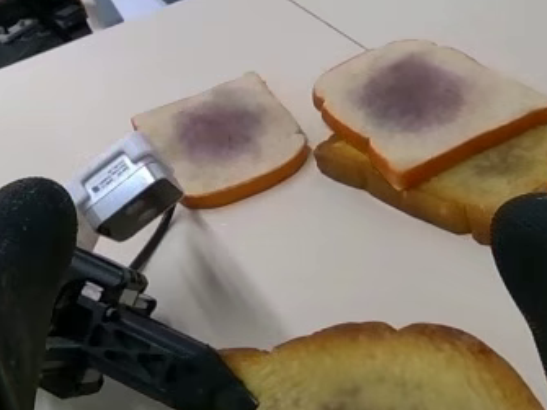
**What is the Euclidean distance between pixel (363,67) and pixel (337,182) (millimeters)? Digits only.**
98

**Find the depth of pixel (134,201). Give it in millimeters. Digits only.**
298

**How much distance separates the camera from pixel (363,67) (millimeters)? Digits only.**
472

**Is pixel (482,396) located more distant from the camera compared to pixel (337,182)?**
no

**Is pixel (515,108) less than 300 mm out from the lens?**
no

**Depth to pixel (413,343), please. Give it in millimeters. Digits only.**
303

